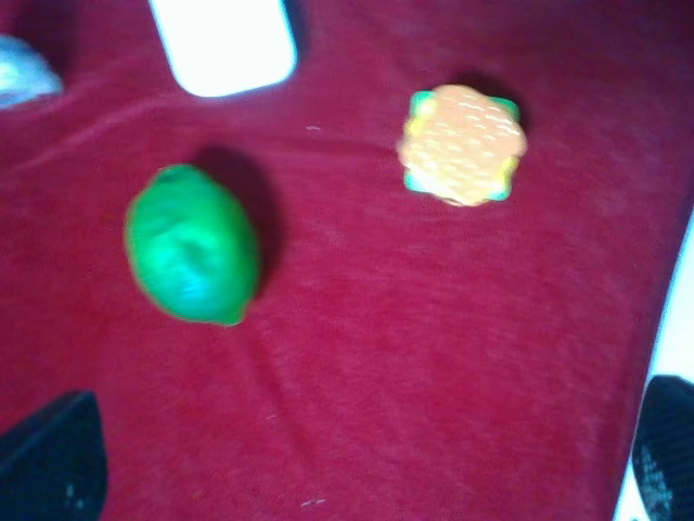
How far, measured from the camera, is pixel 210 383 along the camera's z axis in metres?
0.387

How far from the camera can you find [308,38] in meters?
0.357

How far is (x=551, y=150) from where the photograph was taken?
1.175 feet

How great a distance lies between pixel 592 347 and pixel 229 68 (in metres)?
0.250

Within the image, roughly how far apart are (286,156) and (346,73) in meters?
0.056

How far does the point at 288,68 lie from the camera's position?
1.150 ft

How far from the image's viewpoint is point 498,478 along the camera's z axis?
1.262 ft

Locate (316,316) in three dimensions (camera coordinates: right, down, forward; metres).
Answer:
(-0.017, 0.035, 0.378)

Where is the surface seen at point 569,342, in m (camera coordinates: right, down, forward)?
(0.126, 0.048, 0.371)

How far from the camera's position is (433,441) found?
38.4 centimetres

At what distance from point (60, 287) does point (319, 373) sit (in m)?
0.157

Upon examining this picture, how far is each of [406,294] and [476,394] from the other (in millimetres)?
70

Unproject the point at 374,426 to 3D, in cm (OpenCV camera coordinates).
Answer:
(1.7, 9.9, 38.5)

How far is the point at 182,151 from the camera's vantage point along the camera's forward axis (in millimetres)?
369

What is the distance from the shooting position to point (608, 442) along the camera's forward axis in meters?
0.377

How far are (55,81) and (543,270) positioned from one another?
290mm

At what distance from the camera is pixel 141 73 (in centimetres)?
36.6

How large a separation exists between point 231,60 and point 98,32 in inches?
3.13
